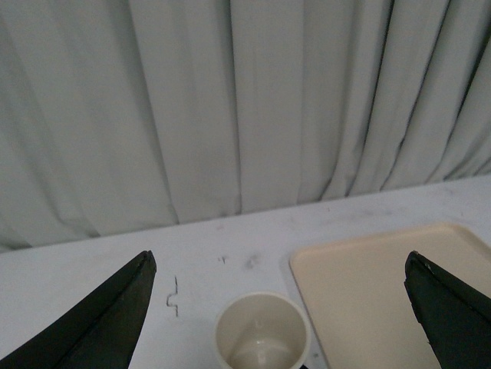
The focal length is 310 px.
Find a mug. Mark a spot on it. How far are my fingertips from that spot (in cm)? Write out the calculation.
Where the fingertips would meet: pixel (272, 253), depth ≈ 10.2 cm
Mug: pixel (261, 328), depth ≈ 35.1 cm
Ahead = object depth - fingertip depth = 35.1 - 10.2 = 24.9 cm
Right of the fingertips ≈ 1.0 cm
Down from the fingertips ≈ 13.9 cm
Total distance = √(ahead² + right² + down²) = √(24.9² + 1.0² + 13.9²) = 28.5 cm
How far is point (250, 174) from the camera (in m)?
0.513
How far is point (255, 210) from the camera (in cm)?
57.7
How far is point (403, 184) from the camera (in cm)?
62.0
